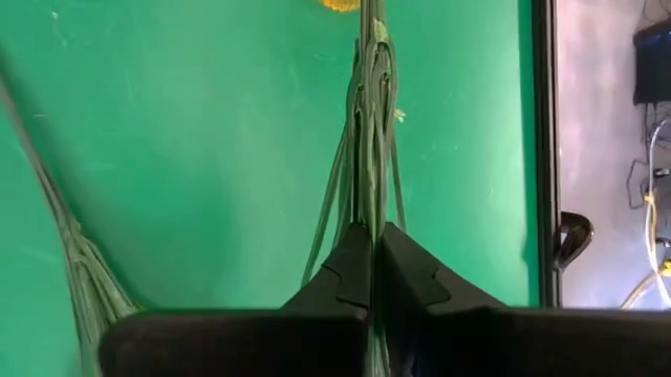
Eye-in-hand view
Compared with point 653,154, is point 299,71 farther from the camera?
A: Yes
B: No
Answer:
B: No
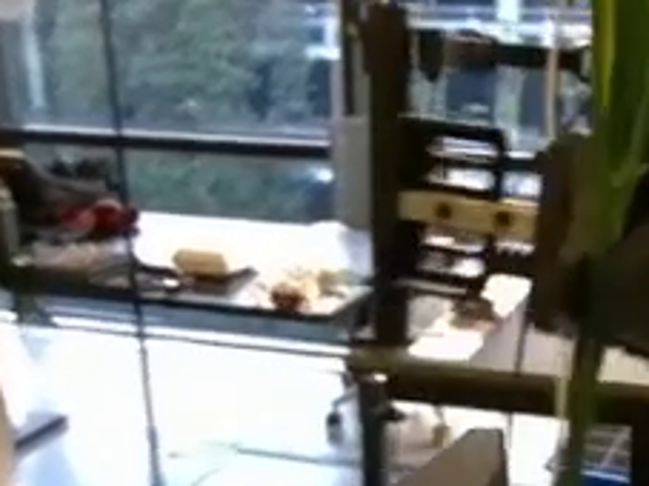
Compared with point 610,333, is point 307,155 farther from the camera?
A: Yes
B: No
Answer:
A: Yes
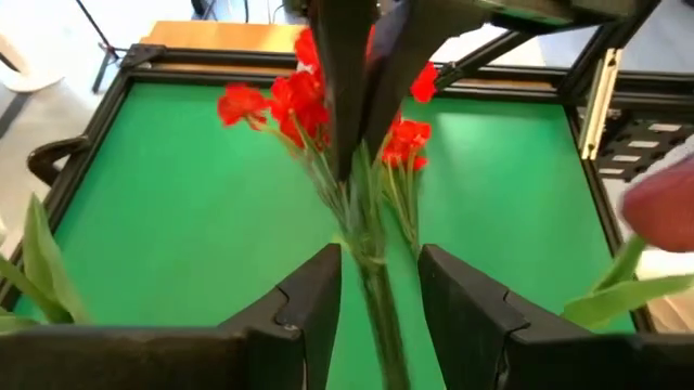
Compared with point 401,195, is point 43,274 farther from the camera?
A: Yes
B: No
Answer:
B: No
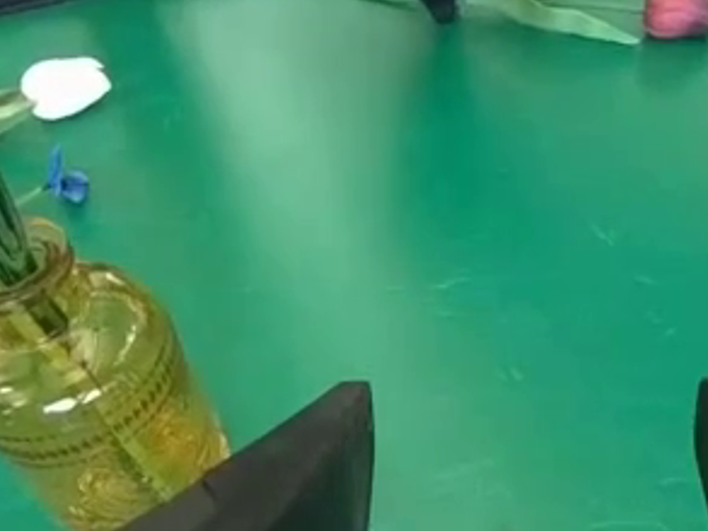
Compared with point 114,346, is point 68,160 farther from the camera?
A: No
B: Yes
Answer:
B: Yes
